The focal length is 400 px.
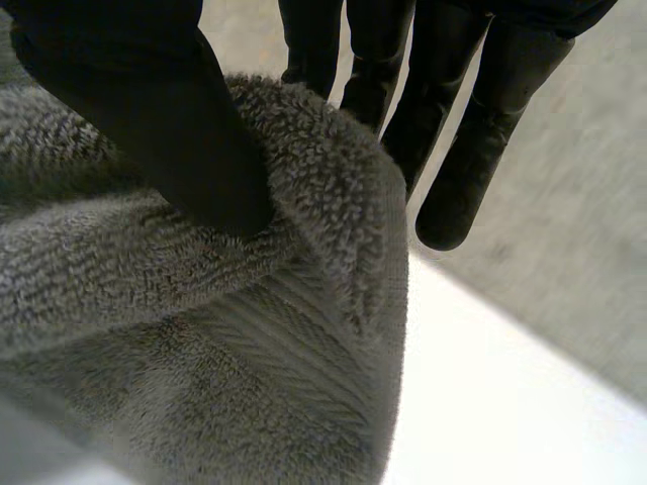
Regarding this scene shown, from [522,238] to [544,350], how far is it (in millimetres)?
153

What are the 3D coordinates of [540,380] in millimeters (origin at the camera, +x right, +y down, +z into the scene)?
(263, 169, 471)

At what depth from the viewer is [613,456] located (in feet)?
1.341

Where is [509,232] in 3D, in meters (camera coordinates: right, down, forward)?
(0.264, -0.009, 0.554)

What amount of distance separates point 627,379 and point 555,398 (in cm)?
13.0

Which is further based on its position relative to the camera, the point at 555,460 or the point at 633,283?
the point at 633,283

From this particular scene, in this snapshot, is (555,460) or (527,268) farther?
(527,268)

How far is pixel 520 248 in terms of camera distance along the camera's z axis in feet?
1.802

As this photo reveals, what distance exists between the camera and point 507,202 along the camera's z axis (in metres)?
0.550

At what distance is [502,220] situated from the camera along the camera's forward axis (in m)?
0.556

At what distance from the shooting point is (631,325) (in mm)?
496

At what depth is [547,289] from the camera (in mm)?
538

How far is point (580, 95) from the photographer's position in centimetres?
49.5

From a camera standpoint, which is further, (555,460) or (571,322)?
(571,322)

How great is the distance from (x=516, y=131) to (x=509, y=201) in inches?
3.71

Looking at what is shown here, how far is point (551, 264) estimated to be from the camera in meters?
0.532

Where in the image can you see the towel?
(203,334)

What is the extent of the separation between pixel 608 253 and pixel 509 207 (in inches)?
5.12
